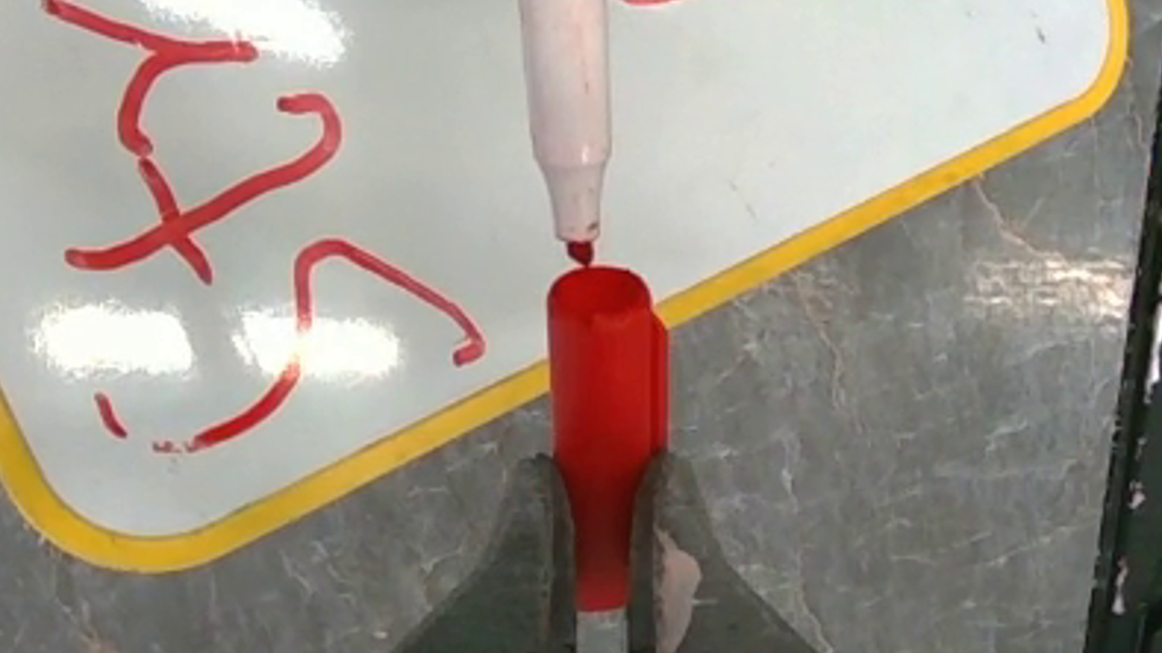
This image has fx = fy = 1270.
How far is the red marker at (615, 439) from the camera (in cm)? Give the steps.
Real size ≈ 1.2 cm
Endpoints: (557, 439), (666, 439)
Size in pixels = 666 − 557 = 109 px
Distance = focal length × real size / size in pixels = 1270 × 1.2 / 109 = 14.0 cm
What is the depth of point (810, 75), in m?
0.275
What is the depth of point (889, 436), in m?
0.389
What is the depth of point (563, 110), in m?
0.121
